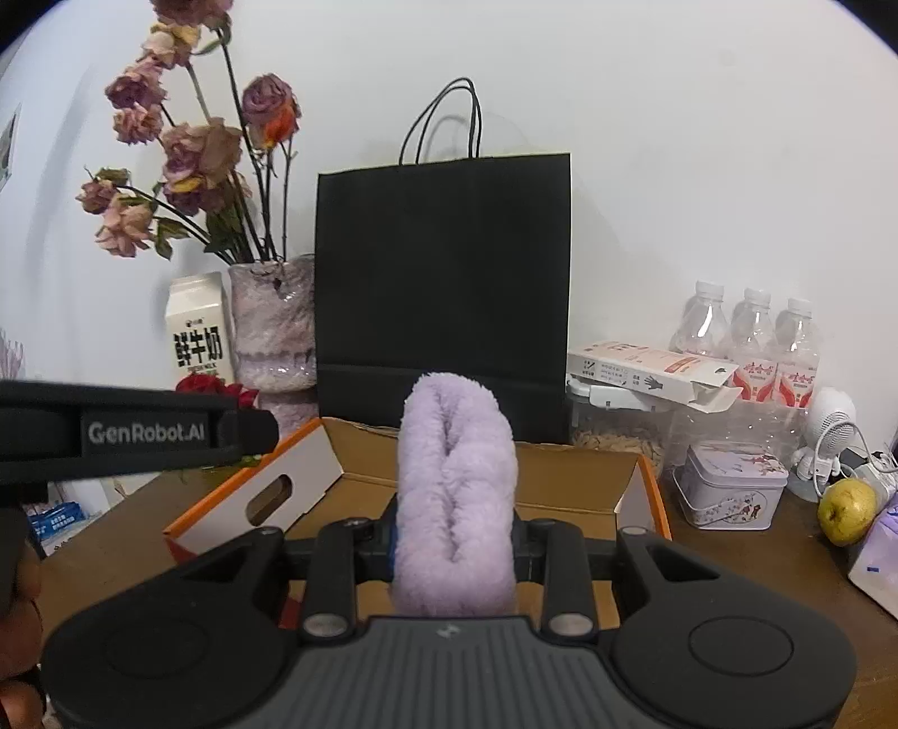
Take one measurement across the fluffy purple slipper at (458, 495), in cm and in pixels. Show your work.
Actual span ~ 3.2 cm
Edge pixels: (396, 494), (515, 496)
Span in pixels = sqrt((515 - 396)**2 + (496 - 494)**2) = 119 px
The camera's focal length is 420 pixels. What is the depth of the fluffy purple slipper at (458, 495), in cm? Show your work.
Distance = focal length * actual span / span in pixels = 420 * 3.2 / 119 = 11.3 cm
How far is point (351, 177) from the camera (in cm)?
34.8
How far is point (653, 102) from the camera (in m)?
0.326
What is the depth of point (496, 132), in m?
0.388
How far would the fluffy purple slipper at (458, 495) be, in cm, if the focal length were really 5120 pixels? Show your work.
Distance = focal length * actual span / span in pixels = 5120 * 3.2 / 119 = 137.7 cm
